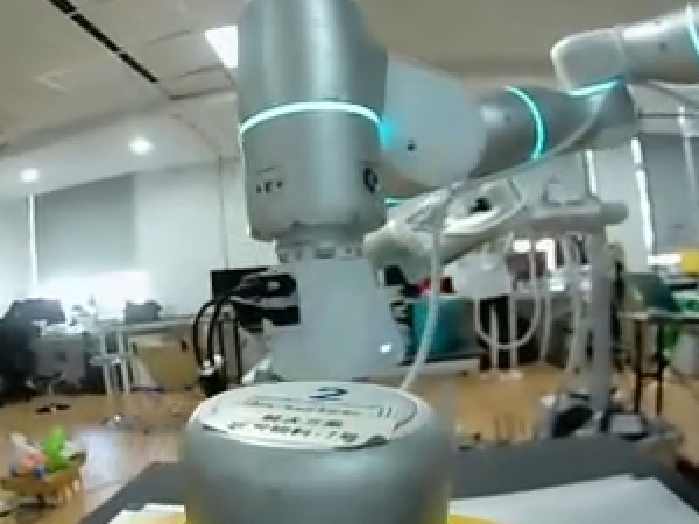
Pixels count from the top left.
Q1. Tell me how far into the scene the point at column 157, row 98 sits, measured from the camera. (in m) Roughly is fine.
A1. approximately 3.7 meters

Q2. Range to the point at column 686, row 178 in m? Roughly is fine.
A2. approximately 4.0 meters

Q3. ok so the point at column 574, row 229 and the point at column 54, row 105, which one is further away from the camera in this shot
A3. the point at column 54, row 105

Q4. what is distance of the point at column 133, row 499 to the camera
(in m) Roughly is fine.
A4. approximately 0.5 meters

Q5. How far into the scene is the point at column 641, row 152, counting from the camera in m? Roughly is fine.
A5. approximately 4.2 meters

